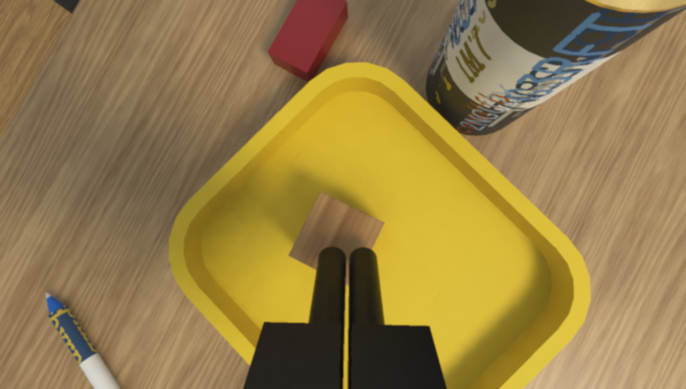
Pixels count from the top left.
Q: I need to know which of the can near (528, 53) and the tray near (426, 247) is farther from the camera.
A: The tray.
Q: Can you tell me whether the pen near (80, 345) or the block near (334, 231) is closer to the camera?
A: The block.
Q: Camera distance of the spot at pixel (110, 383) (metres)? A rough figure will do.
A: Roughly 0.21 m.
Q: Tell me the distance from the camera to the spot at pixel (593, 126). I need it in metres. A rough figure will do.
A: Roughly 0.21 m.
